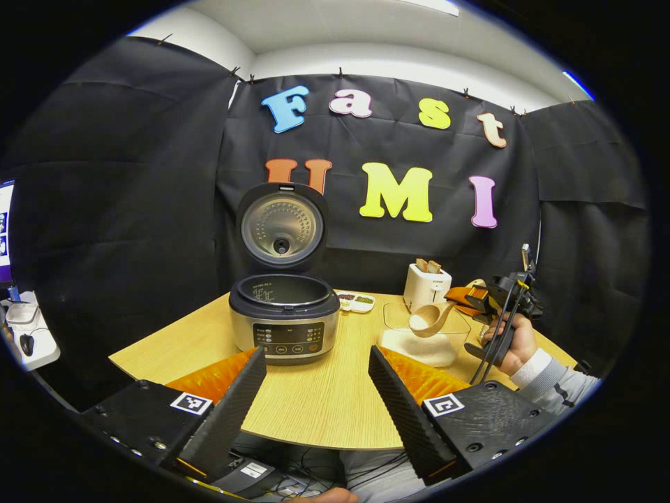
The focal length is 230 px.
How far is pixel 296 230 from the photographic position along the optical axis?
0.527 metres

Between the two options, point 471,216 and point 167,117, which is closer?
point 167,117

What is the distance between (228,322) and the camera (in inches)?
20.07

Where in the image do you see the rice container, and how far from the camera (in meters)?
[426, 335], 0.380 meters

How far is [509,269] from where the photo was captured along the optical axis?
964 millimetres

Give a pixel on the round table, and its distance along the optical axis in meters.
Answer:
(328, 391), 0.309 meters

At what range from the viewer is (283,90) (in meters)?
0.940

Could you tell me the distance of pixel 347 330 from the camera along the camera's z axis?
569 millimetres

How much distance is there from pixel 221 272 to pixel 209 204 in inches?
15.55

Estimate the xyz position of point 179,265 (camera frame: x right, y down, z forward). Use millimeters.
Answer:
(-684, 70, 804)

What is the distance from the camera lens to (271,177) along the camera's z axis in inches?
38.89

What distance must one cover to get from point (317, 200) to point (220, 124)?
0.923 metres

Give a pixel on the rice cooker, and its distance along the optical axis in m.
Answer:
[284,324], 0.342 m

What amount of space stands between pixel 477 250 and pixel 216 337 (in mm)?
1169

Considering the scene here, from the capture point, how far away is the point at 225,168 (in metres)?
0.952

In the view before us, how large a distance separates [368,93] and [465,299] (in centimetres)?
124.7

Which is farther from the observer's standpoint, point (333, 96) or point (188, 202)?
point (333, 96)

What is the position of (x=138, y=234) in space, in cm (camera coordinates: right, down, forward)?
(-76.2, -7.9, 61.2)

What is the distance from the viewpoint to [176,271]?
79.1cm

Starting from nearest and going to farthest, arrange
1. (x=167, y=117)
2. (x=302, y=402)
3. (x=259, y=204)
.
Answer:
(x=302, y=402) → (x=259, y=204) → (x=167, y=117)
